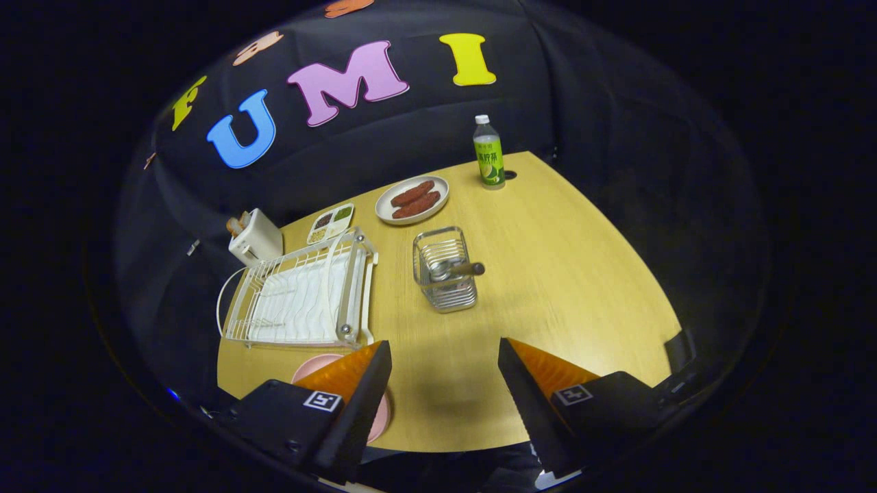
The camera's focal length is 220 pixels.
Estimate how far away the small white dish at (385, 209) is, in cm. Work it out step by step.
Physical size: about 20.8 cm
Edges: (375, 213), (449, 188)
Size in pixels = sqrt((449 - 375)^2 + (213 - 188)^2) = 78 px
Depth = focal length * physical size / size in pixels = 220 * 20.8 / 78 = 58.7 cm
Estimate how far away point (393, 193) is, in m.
0.619
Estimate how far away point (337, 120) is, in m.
0.537
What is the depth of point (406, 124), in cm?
61.1
